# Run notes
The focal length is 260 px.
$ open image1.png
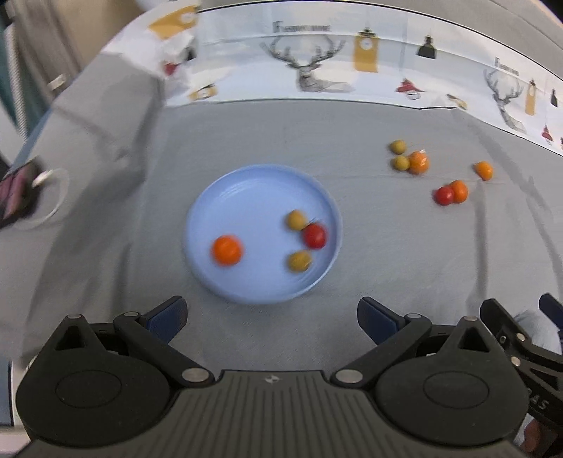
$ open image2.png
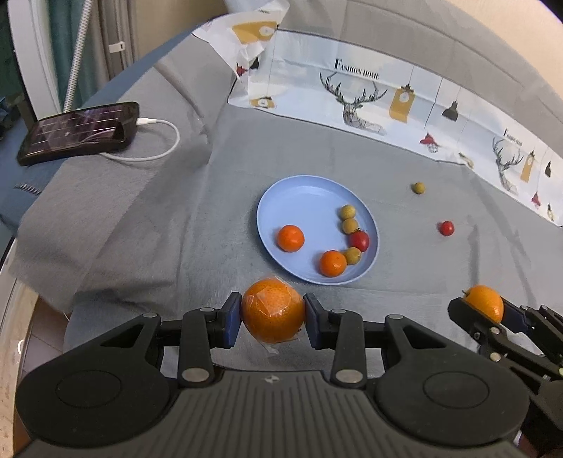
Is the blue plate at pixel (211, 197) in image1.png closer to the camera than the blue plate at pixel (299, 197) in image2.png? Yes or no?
yes
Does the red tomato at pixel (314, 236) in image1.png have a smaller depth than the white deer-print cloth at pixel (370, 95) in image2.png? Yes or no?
yes
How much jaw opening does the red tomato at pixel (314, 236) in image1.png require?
0.032 metres
